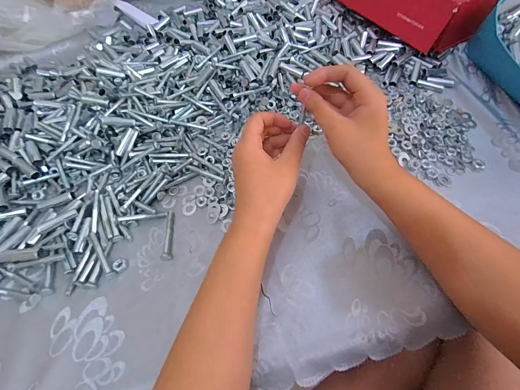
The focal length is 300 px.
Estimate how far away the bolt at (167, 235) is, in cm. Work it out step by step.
Edge pixels: (169, 211), (166, 260)
Actual span ≈ 5.6 cm
Apparent span = √((169 - 166)² + (260 - 211)²) = 49 px
Depth = focal length · actual span / apparent span = 300 · 5.6 / 49 = 34.3 cm
